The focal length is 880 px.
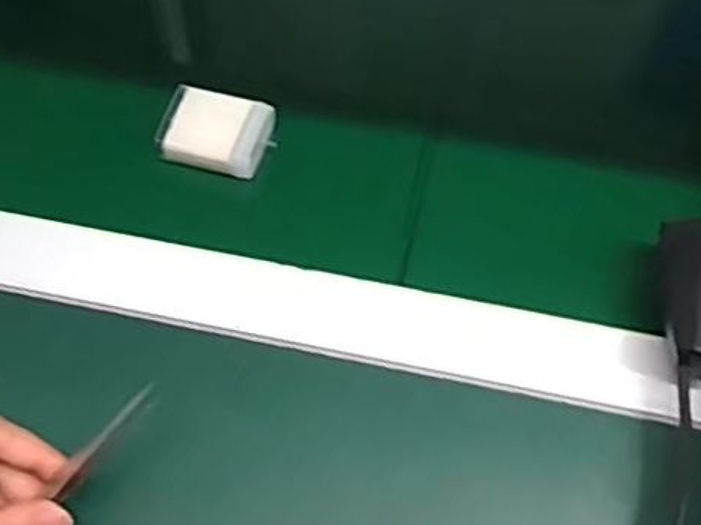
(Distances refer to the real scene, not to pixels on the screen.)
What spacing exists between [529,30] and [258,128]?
1210 millimetres

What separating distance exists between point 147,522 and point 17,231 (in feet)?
0.56

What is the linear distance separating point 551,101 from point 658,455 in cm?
126.7

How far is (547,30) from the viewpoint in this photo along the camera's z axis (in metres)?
1.55

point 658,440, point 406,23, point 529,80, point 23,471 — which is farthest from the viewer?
point 406,23

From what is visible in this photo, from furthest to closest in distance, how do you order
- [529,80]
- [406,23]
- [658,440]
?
[406,23], [529,80], [658,440]

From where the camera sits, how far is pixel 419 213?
46.3cm

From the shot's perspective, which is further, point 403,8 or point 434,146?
point 403,8

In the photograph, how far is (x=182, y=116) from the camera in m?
0.47

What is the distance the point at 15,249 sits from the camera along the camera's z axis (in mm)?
456

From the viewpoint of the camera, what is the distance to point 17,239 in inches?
18.10

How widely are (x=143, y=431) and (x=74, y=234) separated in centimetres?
12.5

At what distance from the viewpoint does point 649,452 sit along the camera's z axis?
1.275 feet

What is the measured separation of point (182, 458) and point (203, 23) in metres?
1.50

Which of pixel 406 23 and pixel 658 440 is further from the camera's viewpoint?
pixel 406 23

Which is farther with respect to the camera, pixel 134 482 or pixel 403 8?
pixel 403 8

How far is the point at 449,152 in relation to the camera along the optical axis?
0.47 meters

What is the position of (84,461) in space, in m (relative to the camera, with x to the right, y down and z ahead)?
(-0.106, 0.079, 0.350)

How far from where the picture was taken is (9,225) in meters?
0.46

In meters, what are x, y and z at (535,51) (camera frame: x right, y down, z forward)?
(0.326, -0.372, 1.571)

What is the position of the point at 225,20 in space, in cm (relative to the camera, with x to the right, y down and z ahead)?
(-25.1, -48.7, 178.9)

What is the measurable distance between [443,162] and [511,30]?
1.20 m

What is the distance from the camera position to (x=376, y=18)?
1.77m
